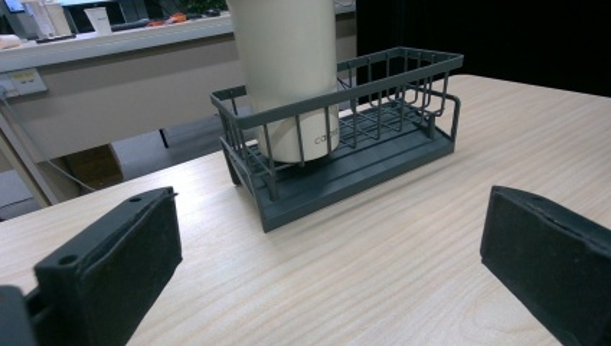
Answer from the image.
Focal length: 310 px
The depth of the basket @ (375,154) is 13 in.
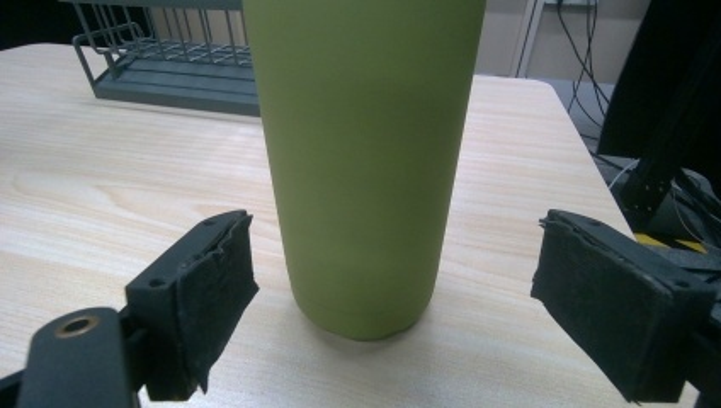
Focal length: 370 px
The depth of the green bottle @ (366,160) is 4 in.
